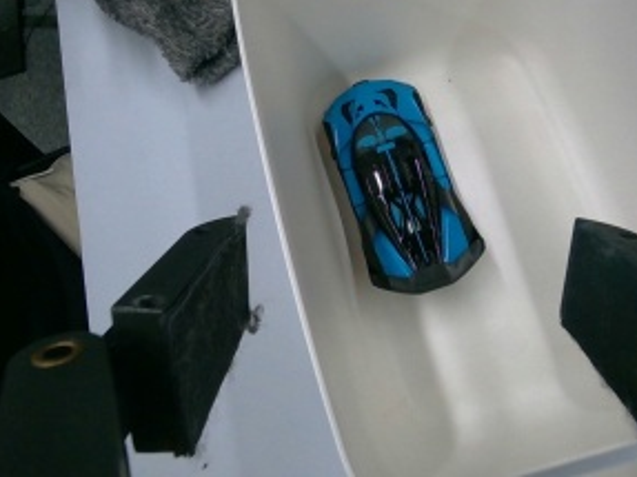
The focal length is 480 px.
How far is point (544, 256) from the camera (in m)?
0.302
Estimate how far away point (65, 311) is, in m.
0.400
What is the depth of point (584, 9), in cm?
27.7
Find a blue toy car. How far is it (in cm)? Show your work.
Location: (400, 183)
Edges: (351, 206), (444, 165)
Size in pixels = √((444 - 351)² + (206 - 165)²) = 102 px
True size ≈ 6.3 cm
Distance = focal length · true size / size in pixels = 480 · 6.3 / 102 = 29.6 cm
